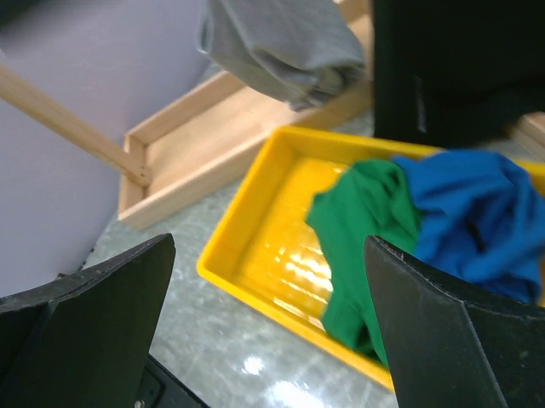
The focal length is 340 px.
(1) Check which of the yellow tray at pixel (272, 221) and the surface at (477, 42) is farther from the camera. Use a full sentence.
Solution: Of the yellow tray at pixel (272, 221) and the surface at (477, 42), the more remote from the camera is the yellow tray at pixel (272, 221).
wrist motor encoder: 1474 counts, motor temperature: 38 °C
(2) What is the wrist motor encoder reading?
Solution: 1474 counts
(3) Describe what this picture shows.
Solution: Between two dark gripper fingers, a yellow tray holding green and blue cloths sits on a shiny grey surface, with a wooden tray and a grey cloth behind it.
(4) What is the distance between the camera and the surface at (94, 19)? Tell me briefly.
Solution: The depth at the surface at (94, 19) is 63.5 cm.
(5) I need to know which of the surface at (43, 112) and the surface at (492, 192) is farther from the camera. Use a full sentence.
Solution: Looking at the surface at (43, 112) and the surface at (492, 192), the one further back is the surface at (43, 112).
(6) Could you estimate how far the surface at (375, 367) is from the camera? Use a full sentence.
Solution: Relative to the camera, the surface at (375, 367) sits at a depth of 29.6 cm.
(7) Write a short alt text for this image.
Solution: Gripper above a yellow tray of cloths
